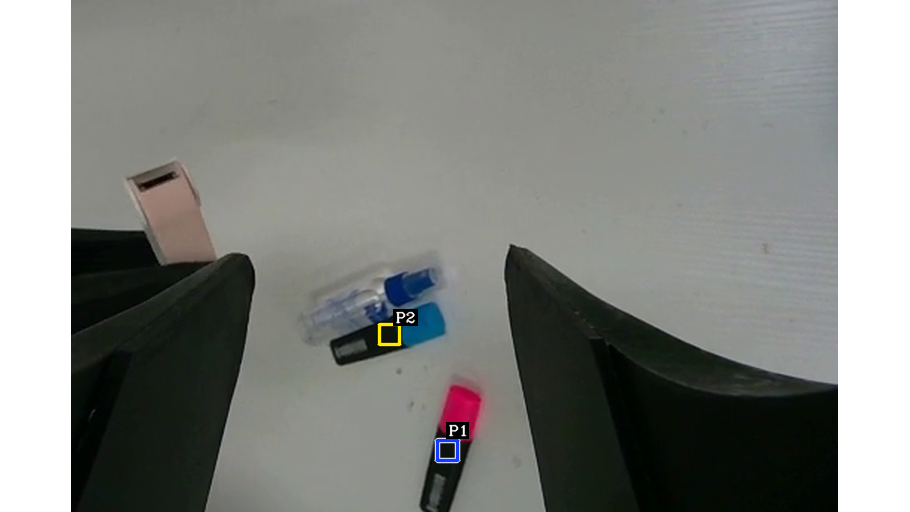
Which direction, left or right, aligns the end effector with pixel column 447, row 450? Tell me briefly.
Easy: right.

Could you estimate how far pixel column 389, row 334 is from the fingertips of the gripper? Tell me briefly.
About 31.4 cm from pixel column 389, row 334.

